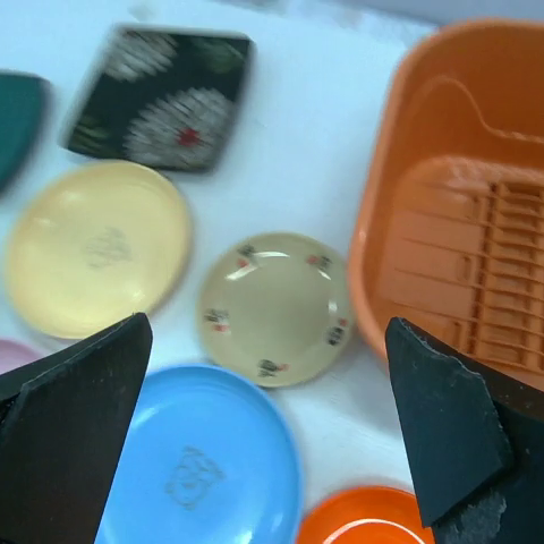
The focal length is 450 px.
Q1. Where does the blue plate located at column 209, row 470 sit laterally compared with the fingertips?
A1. left: 0.061 meters

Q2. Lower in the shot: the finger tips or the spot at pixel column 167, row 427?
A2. the spot at pixel column 167, row 427

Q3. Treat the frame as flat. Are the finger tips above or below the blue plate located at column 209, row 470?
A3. above

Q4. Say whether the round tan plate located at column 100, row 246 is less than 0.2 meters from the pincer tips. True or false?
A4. false

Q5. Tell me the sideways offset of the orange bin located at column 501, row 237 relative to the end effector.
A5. right: 0.209 meters

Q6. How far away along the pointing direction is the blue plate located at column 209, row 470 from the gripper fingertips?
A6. 0.031 meters

